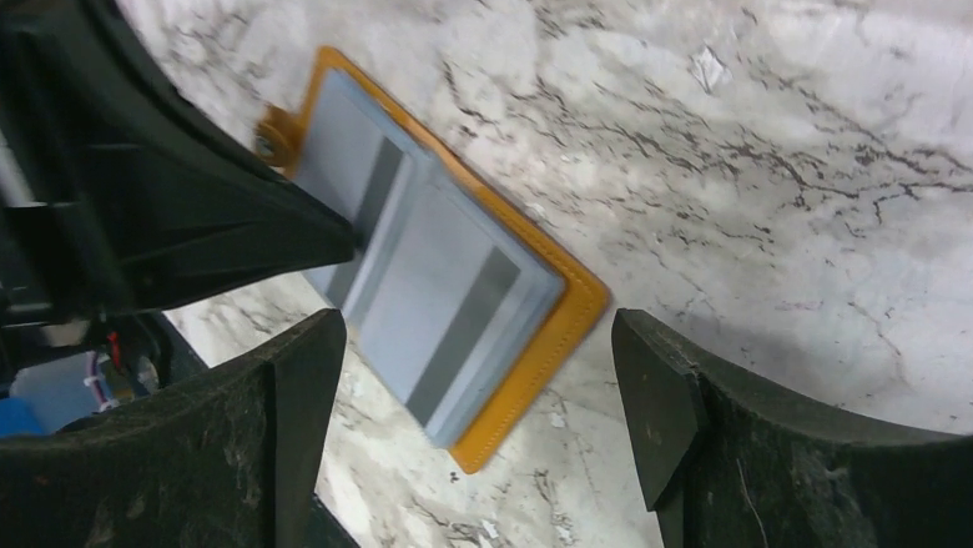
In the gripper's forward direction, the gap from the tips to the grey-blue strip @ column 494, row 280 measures 0.03 meters.
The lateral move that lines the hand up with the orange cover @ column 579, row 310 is 0.03 meters right.
